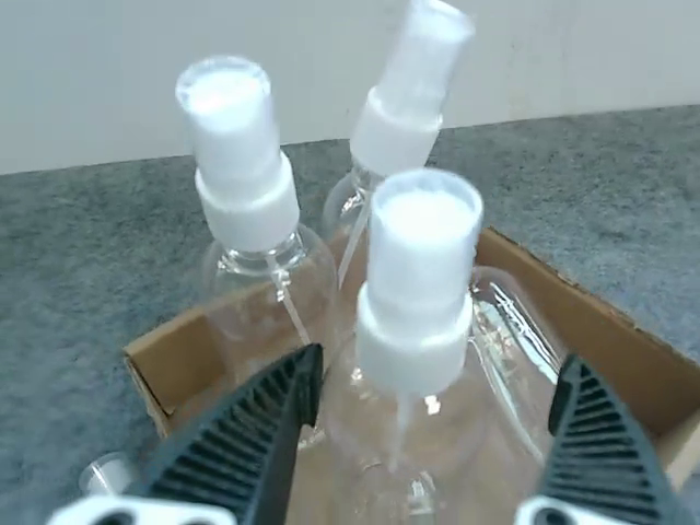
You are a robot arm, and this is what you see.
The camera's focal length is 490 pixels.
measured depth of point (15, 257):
0.269 m
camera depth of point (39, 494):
0.183 m
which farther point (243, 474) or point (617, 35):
Point (617, 35)
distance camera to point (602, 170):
0.314 m
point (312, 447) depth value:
0.192 m
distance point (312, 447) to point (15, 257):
0.201 m
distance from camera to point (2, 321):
0.240 m
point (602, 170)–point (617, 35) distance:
0.089 m
